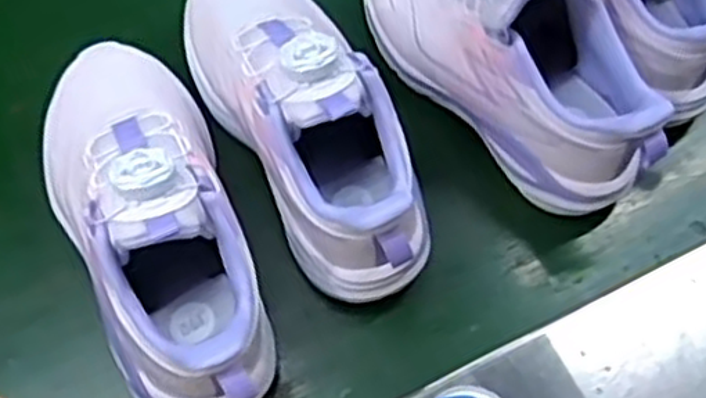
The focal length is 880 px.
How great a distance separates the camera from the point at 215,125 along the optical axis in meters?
0.53

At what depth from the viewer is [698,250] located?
0.49 metres

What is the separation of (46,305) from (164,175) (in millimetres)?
136

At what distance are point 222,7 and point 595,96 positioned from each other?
223 millimetres

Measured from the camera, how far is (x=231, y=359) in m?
0.38

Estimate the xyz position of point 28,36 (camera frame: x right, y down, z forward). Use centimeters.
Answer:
(-19.6, -9.8, 55.6)

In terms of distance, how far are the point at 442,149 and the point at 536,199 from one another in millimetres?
64

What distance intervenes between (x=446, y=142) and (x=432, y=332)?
0.12 m

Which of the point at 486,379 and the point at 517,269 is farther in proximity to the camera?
the point at 517,269

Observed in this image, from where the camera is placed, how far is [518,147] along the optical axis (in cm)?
49.4

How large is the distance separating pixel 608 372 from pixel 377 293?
0.422 ft

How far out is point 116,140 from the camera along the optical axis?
1.477ft

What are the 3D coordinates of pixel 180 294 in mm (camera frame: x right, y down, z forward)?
(-87, 49, 458)

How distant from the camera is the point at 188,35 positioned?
531 millimetres

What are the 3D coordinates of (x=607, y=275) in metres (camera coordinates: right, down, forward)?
(0.148, 0.045, 0.502)

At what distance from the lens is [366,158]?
1.612 feet

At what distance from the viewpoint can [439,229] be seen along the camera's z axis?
50.8 centimetres

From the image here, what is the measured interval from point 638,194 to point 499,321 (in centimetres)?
12.0

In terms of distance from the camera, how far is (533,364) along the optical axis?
45.3cm
